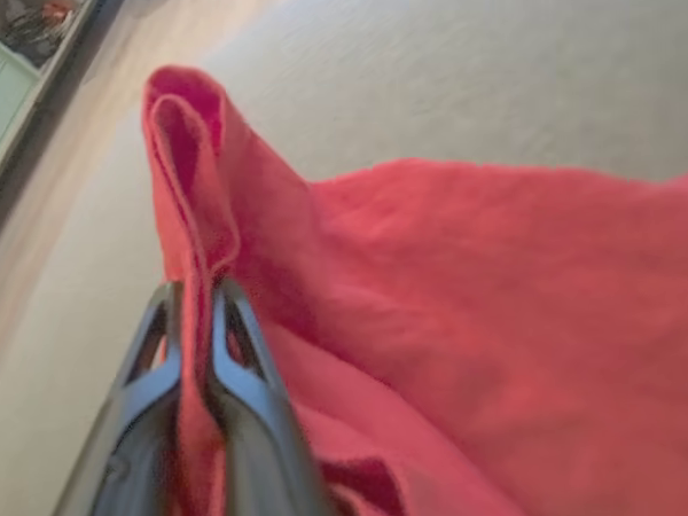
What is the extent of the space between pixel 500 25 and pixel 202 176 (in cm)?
21.4

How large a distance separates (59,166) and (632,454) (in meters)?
2.161

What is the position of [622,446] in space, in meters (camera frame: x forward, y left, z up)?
(0.150, -0.062, -0.043)

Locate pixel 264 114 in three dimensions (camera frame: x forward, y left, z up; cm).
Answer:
(37.8, 5.2, 9.6)

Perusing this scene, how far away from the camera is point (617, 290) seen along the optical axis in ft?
0.536

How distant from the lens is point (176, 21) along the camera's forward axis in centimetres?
194.2

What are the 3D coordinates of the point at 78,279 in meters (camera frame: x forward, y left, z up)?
(0.449, 0.223, -0.019)

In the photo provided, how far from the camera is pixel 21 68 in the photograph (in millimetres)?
2109

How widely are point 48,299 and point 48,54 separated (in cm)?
228.8

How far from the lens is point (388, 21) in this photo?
343mm

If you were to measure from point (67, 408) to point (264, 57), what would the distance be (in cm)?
29.8

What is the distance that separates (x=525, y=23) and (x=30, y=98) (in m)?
2.369

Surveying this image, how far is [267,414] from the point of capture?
0.242ft

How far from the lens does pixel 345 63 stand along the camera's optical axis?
347 millimetres

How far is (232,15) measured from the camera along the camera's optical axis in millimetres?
1621

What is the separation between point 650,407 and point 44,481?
347 millimetres

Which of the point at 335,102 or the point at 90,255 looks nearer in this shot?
the point at 335,102

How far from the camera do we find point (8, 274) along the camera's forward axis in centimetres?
172.5

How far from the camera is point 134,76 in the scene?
192.7cm
